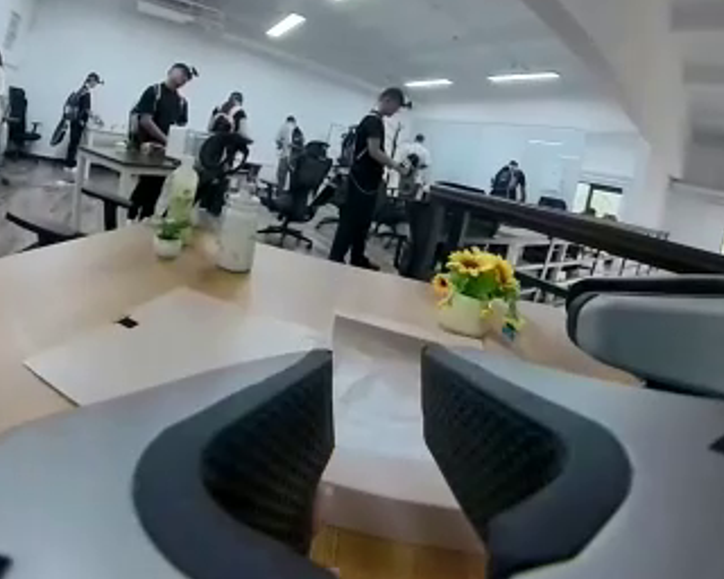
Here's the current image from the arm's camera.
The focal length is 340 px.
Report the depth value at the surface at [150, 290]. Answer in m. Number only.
0.554
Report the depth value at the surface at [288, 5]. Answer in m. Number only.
4.106
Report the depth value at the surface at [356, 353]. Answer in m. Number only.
0.545
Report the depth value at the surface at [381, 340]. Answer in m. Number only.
0.542
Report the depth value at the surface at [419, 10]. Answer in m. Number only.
3.667
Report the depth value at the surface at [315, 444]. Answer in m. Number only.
0.101
